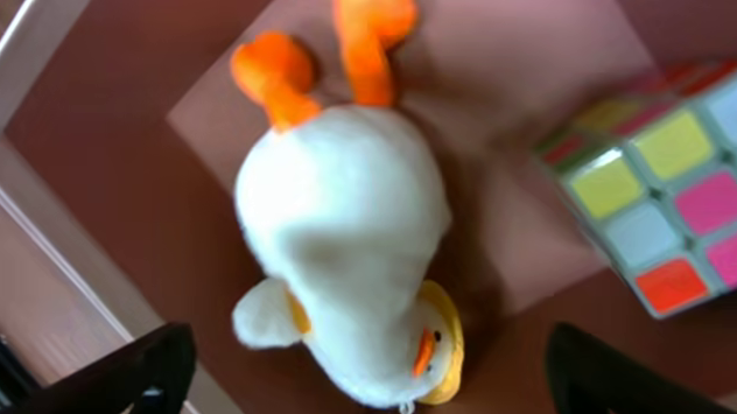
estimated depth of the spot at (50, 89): 12.8 cm
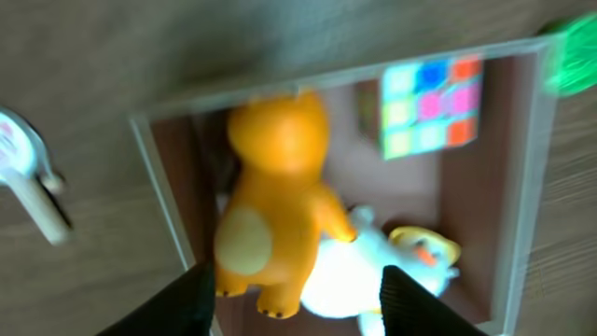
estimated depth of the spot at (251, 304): 25.7 cm
